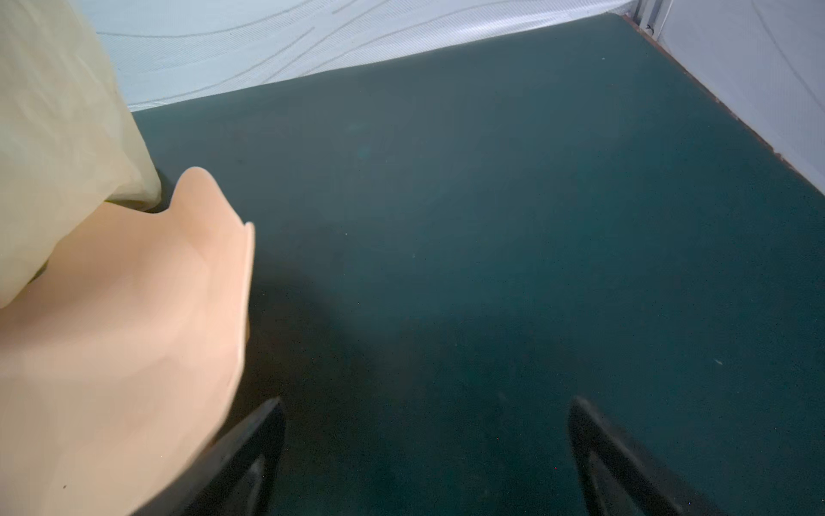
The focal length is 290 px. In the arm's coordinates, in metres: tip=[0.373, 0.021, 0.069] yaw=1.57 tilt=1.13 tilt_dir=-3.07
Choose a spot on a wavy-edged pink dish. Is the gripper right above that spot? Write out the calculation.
Wavy-edged pink dish: at (111, 335)
Spot straight below the gripper: (433, 444)
Gap right in the picture ≈ -0.212 m
Gap up in the picture ≈ 0.057 m
Picture right, in the arm's axes = (cos(yaw), sin(yaw)) = (cos(1.57), sin(1.57)) = (0.001, 1.000)
Picture up, in the arm's axes = (-sin(yaw), cos(yaw)) = (-1.000, 0.001)
Move = gap right · picture right + gap up · picture up = -0.212 · (0.001, 1.000) + 0.057 · (-1.000, 0.001) = (-0.057, -0.212) m
Goal = tip + move = (0.373, 0.021) + (-0.057, -0.212) = (0.316, -0.191) m
Length of the move = √((-0.057)² + (-0.212)²) = 0.220 m
Lined up (within 0.02 m)? 0.220 ≥ 0.02, so no
